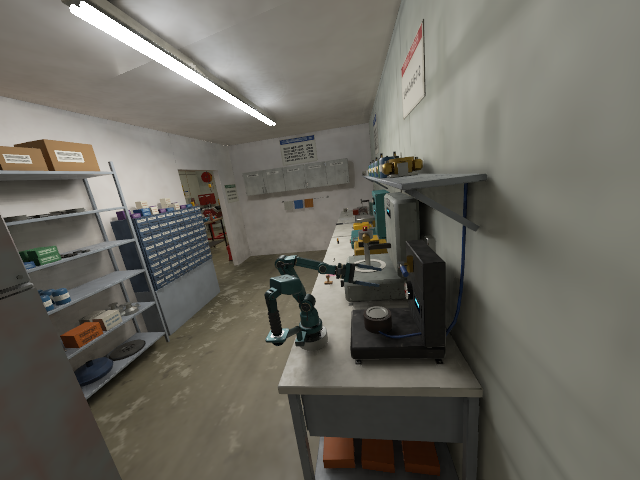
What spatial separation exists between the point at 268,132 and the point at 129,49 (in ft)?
10.551

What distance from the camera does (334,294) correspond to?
5.417ft

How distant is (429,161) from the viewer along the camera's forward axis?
1.230 metres

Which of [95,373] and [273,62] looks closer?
[273,62]

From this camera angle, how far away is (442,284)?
902 millimetres

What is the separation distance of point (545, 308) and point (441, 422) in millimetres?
755

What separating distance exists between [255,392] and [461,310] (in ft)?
6.049

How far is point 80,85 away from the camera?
2000 mm

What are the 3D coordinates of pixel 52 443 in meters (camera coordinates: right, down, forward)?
(-0.505, 0.384, 0.461)

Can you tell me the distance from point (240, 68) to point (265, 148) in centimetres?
347.3

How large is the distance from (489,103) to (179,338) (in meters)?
3.562

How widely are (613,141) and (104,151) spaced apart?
3873 mm

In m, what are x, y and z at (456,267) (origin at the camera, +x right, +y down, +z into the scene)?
(0.559, 0.113, 0.999)

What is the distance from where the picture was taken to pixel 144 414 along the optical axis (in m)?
1.989

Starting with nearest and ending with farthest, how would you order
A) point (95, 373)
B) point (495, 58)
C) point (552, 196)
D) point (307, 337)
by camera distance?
1. point (552, 196)
2. point (495, 58)
3. point (307, 337)
4. point (95, 373)

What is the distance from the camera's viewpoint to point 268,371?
227.3cm

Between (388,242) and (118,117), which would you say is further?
(118,117)

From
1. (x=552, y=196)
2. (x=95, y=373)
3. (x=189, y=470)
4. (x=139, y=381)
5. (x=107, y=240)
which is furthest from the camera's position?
(x=107, y=240)

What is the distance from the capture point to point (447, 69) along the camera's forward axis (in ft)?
2.993

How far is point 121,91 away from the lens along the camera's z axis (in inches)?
86.69

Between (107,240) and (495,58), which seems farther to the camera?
(107,240)

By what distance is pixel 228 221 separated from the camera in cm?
532.4

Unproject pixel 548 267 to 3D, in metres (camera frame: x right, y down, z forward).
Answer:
(0.470, 0.057, 0.502)
